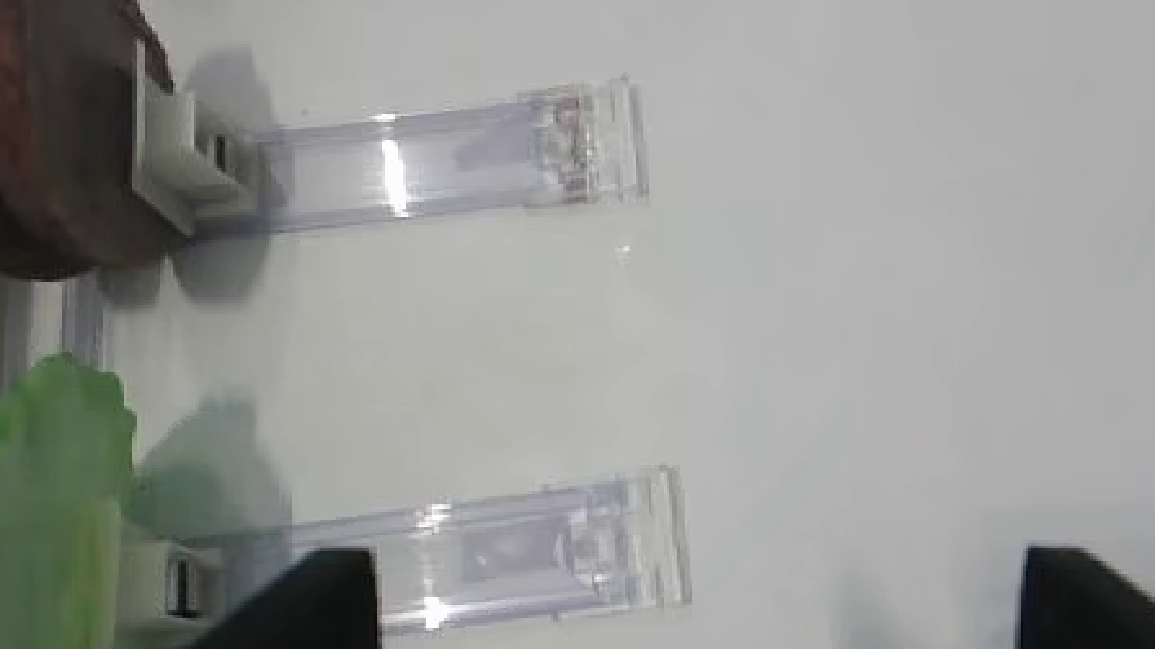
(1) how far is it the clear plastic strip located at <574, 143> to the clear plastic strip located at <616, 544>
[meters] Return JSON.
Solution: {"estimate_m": 0.126}
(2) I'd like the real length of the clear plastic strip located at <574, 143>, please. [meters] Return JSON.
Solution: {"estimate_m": 0.121}
